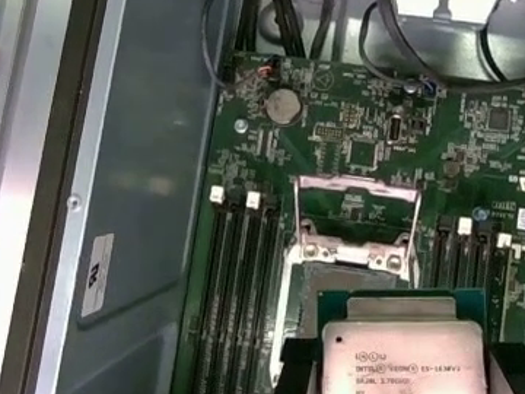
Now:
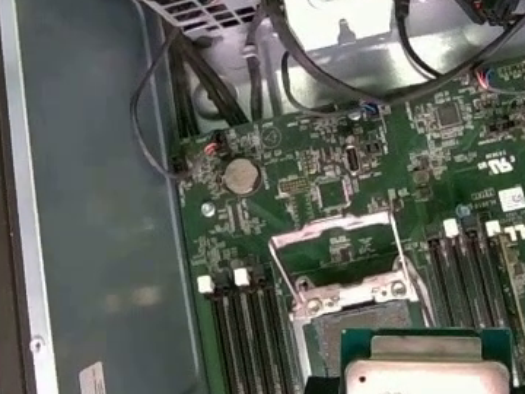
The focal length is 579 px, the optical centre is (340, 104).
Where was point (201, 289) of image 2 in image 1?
[212, 198]
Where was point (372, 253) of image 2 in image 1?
[380, 221]
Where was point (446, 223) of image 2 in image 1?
[462, 221]
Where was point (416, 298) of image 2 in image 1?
[407, 277]
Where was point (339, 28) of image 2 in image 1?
[437, 3]
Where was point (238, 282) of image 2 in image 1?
[248, 204]
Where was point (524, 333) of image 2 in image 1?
hidden
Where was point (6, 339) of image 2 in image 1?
[48, 187]
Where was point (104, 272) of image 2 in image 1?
[140, 153]
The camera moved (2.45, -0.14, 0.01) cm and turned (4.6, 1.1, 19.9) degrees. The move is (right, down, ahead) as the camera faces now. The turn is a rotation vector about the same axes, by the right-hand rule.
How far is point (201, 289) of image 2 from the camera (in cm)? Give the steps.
In image 1: (212, 198)
Lens distortion: small
Corrected for the turn = (212, 198) rotated by (-4.6, -1.1, -19.9) degrees = (247, 287)
Disparity in x = 247 - 201 = 46 px
Pixels from centre = 247 - 340 = -93 px
Depth = (focal length * move right - pixels from centre * move ahead) / disparity = (579 * 2.45 - (-93) * 0.01) / 46 = (1418.55 - (-0.93)) / 46 = 1419.48 / 46 = 30.9 cm
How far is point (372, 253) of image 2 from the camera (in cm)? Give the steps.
In image 1: (380, 221)
Lens distortion: small
Corrected for the turn = (380, 221) rotated by (-4.6, -1.1, -19.9) degrees = (416, 250)
Disparity in x = 416 - 372 = 44 px
Pixels from centre = 416 - 340 = 76 px
Depth = (focal length * move right - pixels from centre * move ahead) / disparity = (579 * 2.45 - 76 * 0.01) / 44 = (1418.55 - 0.76) / 44 = 1417.79 / 44 = 32.2 cm
